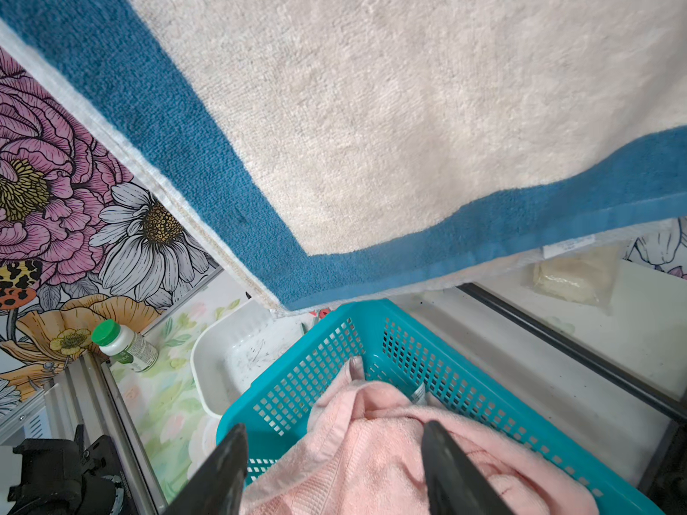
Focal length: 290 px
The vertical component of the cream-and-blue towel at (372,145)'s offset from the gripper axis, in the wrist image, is 7.1 centimetres up.
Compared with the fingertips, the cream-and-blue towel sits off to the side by 2.3 centimetres to the right.
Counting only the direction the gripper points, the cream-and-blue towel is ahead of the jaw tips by 14.0 centimetres.
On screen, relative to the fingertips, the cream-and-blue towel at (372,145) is higher.
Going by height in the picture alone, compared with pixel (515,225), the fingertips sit lower.
